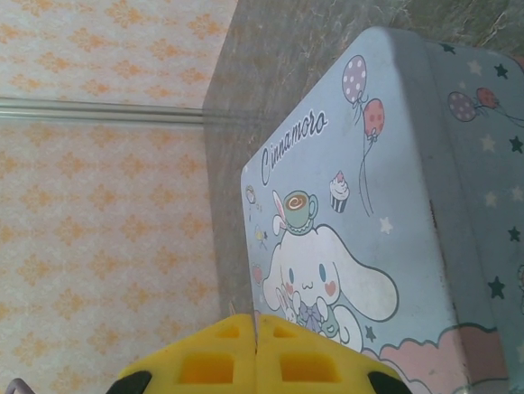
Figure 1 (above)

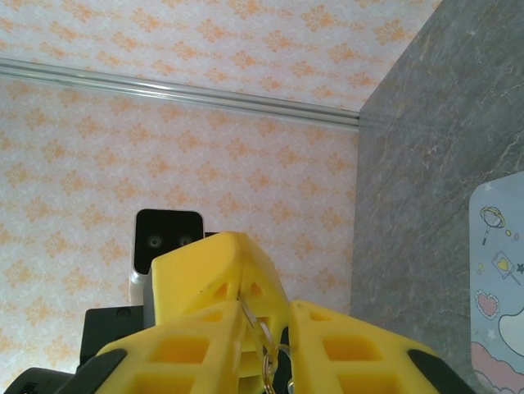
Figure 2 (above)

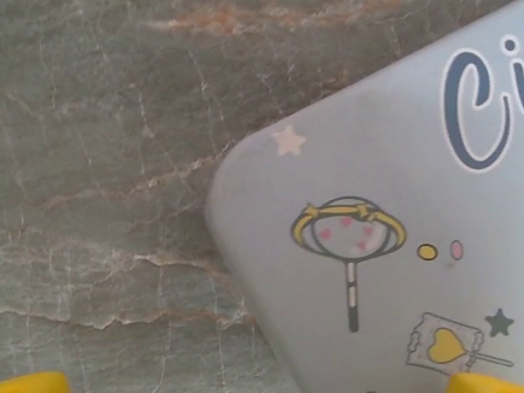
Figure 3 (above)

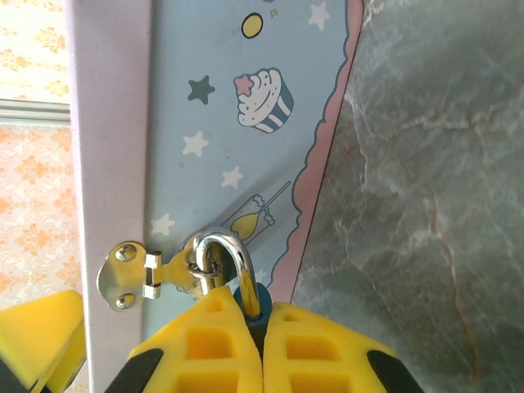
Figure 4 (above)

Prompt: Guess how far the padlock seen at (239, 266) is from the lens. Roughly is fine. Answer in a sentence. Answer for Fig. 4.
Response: It's 9 centimetres away.

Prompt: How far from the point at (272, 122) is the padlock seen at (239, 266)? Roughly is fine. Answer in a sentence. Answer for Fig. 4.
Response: The distance is about 4 centimetres.

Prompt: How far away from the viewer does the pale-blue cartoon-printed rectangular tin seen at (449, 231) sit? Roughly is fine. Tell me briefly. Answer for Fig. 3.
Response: 11 centimetres or so.

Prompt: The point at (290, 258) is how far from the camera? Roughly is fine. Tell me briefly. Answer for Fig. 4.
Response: 12 centimetres, roughly.

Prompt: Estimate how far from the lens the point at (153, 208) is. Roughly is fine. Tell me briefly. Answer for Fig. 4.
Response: 9 centimetres, roughly.

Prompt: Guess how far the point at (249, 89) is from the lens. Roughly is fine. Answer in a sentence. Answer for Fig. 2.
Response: I'd say 77 centimetres.

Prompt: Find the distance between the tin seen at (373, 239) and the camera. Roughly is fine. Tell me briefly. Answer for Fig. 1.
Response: Roughly 12 centimetres from the viewpoint.

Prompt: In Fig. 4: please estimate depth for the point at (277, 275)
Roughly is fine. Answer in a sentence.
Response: It's about 12 centimetres away.

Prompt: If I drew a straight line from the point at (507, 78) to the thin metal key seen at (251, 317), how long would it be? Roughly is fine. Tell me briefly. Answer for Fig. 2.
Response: Close to 35 centimetres.

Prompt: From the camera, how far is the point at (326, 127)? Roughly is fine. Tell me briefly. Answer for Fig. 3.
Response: Looks like 11 centimetres.

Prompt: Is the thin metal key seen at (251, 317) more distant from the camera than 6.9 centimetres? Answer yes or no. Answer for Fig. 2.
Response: yes

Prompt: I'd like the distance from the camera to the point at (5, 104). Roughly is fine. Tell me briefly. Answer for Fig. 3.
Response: Roughly 15 centimetres.

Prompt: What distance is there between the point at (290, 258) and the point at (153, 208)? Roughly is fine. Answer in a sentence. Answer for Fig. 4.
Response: The distance is about 6 centimetres.

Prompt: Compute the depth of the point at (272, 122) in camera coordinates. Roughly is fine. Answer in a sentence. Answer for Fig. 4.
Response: I'd say 9 centimetres.

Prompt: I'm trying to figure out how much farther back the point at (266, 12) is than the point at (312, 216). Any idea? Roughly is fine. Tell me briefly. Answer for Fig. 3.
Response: Approximately 7 centimetres.

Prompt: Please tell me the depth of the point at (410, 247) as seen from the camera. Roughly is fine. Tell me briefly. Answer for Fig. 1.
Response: 11 centimetres from the camera.

